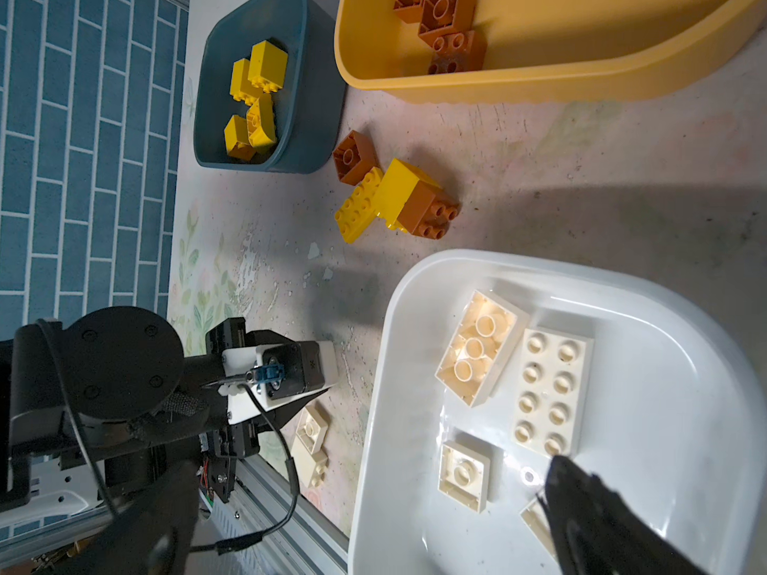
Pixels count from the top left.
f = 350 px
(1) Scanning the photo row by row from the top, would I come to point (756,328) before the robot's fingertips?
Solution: yes
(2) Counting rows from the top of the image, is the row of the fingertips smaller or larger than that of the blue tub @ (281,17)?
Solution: larger
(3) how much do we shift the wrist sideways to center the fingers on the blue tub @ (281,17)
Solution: left by 86 millimeters
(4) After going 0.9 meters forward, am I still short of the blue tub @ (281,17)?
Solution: no
